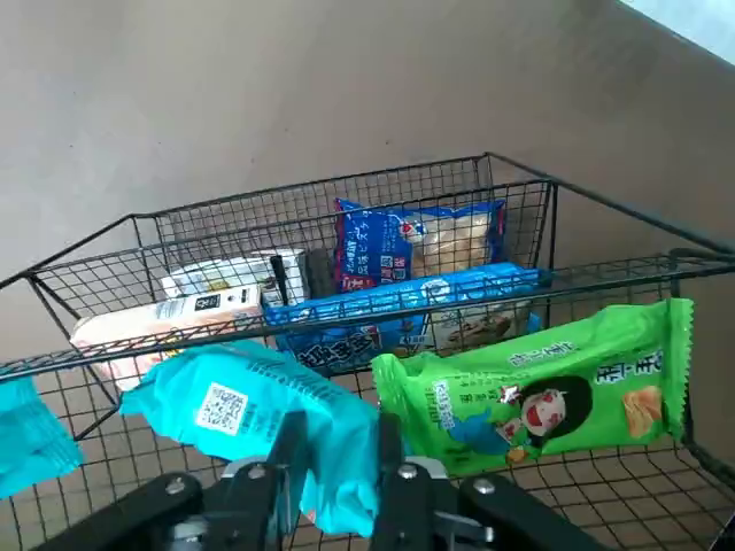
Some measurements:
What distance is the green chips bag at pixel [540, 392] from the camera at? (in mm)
Looks like 164 millimeters.

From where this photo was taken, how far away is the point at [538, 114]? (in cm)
Depth: 52.1 centimeters.

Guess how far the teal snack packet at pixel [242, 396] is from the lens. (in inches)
About 6.2 inches from the camera.

